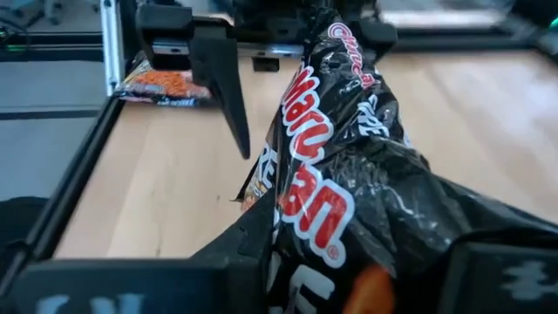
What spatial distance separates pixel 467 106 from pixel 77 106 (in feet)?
5.476

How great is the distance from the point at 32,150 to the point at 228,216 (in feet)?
4.678

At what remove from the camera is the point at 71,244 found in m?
0.255

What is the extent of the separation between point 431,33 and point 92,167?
1.941 ft

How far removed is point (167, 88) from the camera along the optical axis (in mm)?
381

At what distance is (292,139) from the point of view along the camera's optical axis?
0.087 metres

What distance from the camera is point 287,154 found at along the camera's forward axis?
0.279 ft

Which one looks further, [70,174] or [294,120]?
[70,174]

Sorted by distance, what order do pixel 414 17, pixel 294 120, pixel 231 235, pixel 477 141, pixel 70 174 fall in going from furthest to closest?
pixel 414 17 → pixel 477 141 → pixel 70 174 → pixel 294 120 → pixel 231 235

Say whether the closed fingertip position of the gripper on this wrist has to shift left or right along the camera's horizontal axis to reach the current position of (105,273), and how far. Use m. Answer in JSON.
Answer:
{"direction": "left", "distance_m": 0.033}

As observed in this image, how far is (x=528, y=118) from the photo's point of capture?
1.257 feet

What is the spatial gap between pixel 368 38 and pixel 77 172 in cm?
31.9

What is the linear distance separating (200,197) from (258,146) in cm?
9.2

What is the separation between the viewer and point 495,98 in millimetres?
411

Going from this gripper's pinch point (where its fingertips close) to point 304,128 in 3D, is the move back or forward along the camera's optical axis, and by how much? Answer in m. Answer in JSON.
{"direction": "back", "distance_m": 0.023}

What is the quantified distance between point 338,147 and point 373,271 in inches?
1.26

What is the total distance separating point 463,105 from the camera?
0.401 m

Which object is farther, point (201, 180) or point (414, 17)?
point (414, 17)

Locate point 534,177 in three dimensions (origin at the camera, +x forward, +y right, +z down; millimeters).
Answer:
(313, 287, 23)

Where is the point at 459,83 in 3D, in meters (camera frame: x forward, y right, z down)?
(0.437, 0.281, -0.115)

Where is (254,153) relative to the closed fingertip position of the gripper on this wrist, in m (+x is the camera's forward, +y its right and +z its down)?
(0.223, -0.038, -0.022)

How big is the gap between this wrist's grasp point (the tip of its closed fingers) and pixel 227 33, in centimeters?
12.8

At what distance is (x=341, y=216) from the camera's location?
0.062 meters

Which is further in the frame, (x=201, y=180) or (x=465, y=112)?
(x=465, y=112)

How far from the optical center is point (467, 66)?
470mm

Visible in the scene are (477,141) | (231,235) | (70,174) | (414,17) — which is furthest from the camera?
(414,17)

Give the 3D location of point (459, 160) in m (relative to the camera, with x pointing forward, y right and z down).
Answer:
(0.330, 0.212, 0.003)
